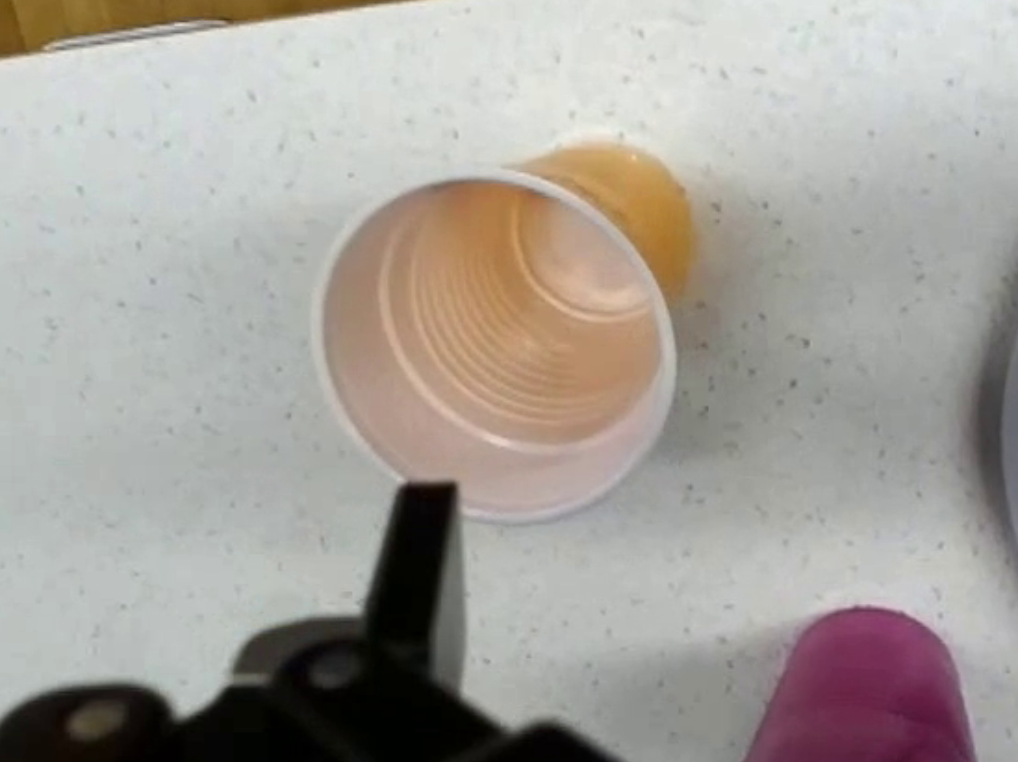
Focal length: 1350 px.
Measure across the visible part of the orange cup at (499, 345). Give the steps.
Actual size ~ 9.0 cm
Opposite edges: (361, 220), (633, 467)
Size in the image = sqrt((633 - 361)**2 + (467 - 220)**2) = 367 px
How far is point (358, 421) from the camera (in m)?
0.35
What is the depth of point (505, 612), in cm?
49.4
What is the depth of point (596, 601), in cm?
48.3
